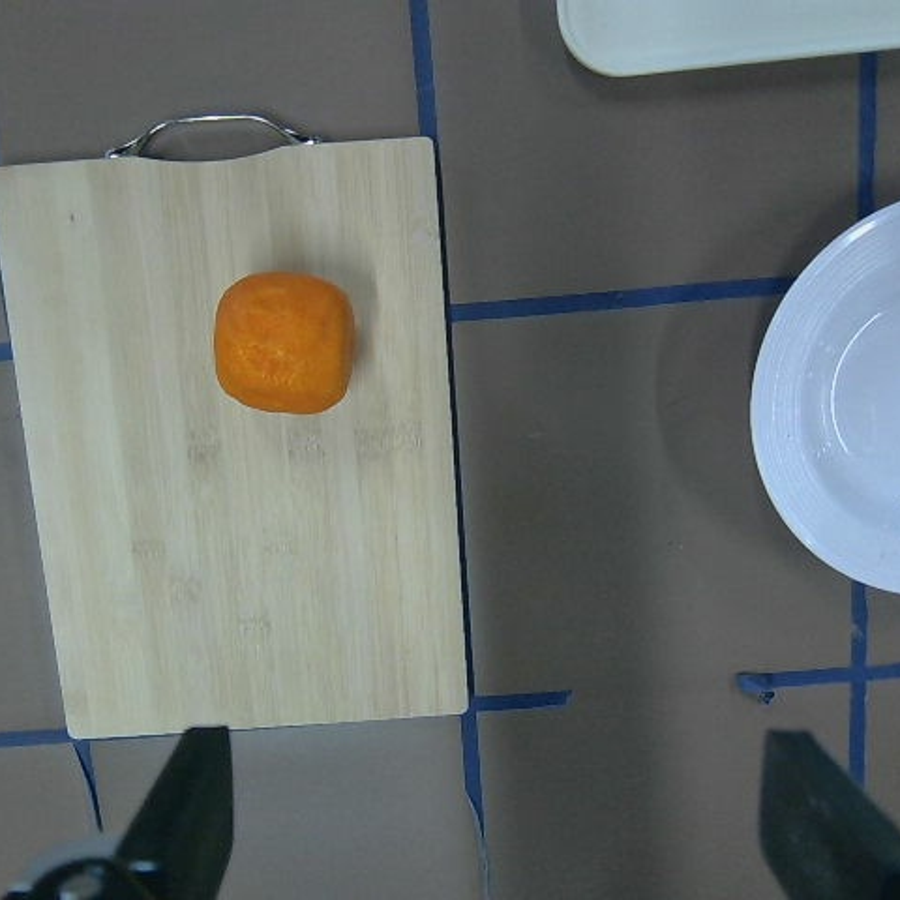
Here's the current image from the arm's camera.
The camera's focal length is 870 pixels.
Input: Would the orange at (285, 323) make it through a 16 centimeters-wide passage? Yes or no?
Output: Yes.
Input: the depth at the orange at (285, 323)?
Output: 41.8 centimeters.
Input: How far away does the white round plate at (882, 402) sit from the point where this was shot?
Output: 49.9 centimeters.
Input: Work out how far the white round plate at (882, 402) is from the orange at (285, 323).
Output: 34.1 centimeters.
